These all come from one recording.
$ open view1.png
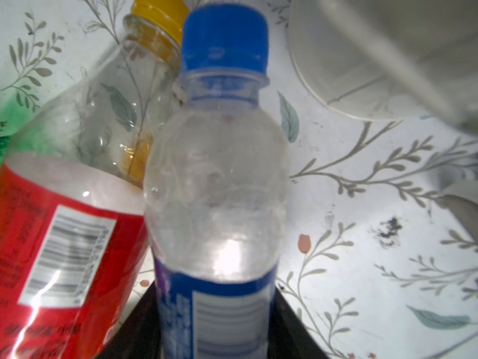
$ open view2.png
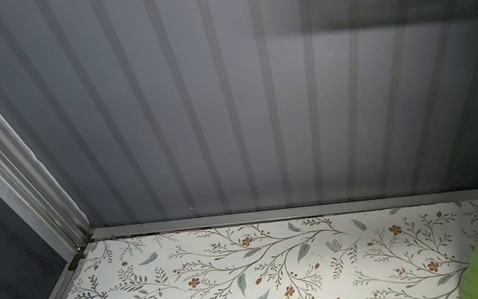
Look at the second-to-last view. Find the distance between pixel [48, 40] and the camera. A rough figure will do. 0.12 m
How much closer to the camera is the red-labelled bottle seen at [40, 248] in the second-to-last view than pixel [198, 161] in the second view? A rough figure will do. 0.46 m
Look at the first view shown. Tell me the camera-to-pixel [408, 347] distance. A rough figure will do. 0.13 m
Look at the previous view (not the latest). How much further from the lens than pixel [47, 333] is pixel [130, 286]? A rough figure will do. 0.03 m
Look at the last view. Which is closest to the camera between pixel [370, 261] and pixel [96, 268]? pixel [370, 261]
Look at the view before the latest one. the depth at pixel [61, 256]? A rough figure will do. 0.06 m
